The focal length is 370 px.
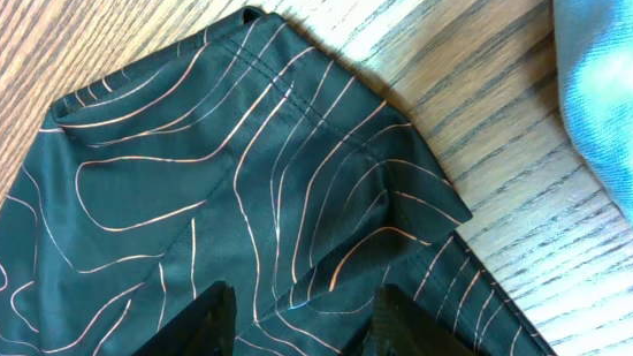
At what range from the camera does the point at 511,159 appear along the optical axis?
0.126 meters

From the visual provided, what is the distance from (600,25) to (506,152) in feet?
0.147

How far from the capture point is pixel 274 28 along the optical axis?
0.125m

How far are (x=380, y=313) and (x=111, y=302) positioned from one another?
6.35 inches

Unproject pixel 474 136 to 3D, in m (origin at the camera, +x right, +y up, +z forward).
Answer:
(0.053, 0.014, 0.126)

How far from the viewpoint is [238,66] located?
5.20 inches

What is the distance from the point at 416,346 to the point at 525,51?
95 mm

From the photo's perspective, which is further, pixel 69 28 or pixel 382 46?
pixel 69 28

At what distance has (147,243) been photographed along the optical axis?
0.173 metres

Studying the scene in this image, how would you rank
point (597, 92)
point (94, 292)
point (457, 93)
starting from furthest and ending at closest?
point (94, 292), point (457, 93), point (597, 92)

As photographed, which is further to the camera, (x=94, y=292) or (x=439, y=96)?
(x=94, y=292)

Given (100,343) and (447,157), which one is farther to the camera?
(100,343)

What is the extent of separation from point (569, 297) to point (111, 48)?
199 mm

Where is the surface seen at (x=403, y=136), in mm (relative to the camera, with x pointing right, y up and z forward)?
(30, 14, 129)

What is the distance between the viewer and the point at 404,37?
12.0 centimetres

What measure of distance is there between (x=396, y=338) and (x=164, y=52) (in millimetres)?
125

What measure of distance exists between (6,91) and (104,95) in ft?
0.194

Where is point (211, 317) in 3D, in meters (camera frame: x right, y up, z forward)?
(-0.022, -0.029, 0.077)

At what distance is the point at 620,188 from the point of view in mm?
102

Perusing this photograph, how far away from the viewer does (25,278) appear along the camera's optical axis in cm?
20.5

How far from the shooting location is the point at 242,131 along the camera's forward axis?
0.465 feet

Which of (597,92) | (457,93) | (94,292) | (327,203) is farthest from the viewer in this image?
(94,292)

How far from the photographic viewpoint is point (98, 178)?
167mm
